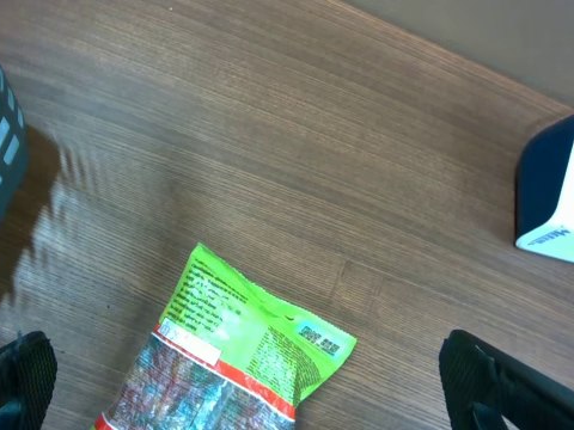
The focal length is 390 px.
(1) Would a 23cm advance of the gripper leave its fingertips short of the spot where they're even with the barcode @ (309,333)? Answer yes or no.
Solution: no
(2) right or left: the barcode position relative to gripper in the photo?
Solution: right
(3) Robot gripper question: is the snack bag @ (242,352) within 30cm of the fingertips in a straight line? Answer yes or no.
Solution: yes
